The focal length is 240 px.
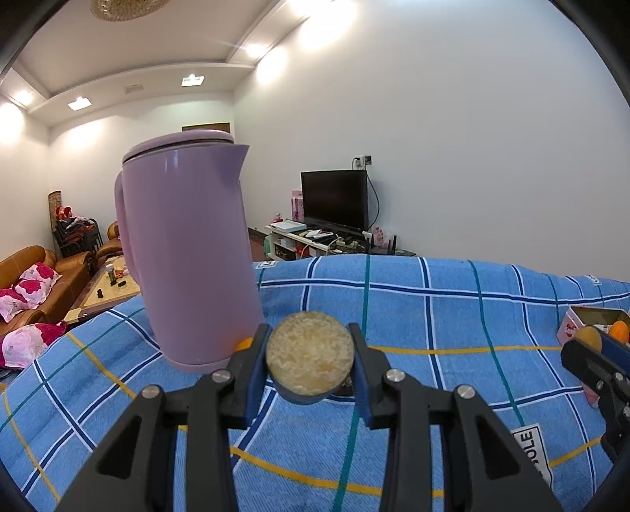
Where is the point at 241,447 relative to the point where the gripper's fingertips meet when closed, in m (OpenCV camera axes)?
(-0.048, 0.096, 0.006)

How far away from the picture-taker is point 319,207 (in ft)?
6.682

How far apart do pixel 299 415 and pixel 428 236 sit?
148.1 cm

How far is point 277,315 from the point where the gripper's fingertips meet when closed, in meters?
0.184

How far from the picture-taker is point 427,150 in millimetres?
1216

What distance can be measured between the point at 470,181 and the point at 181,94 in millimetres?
4488

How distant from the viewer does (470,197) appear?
1081 millimetres

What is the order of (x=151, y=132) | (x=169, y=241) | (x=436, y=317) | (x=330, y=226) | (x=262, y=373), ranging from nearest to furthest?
(x=262, y=373) → (x=169, y=241) → (x=436, y=317) → (x=330, y=226) → (x=151, y=132)

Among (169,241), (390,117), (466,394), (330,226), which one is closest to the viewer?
(466,394)

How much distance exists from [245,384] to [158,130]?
4.506 m

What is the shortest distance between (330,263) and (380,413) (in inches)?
10.68

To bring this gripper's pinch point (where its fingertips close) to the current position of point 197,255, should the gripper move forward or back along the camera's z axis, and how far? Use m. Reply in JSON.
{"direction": "forward", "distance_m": 0.056}

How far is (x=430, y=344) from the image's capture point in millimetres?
233

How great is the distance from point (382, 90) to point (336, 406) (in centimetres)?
184.4

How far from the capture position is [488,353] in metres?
0.201

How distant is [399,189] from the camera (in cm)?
148.1

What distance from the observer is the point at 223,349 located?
0.712 ft

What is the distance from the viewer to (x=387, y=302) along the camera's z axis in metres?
0.275

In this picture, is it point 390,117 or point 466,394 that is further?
point 390,117

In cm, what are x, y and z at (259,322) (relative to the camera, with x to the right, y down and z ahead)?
(-5.4, 5.9, 26.0)

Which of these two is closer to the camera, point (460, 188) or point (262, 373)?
point (262, 373)

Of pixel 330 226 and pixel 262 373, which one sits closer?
pixel 262 373

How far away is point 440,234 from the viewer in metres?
1.312

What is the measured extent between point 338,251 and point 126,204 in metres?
1.483

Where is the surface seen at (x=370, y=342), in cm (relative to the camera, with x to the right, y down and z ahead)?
(6.9, 8.0, 25.0)

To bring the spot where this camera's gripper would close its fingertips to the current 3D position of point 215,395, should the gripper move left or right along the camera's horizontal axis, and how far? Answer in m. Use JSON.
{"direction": "left", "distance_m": 0.030}

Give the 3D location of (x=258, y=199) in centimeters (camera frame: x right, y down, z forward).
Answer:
(-74.8, -105.2, 344.4)
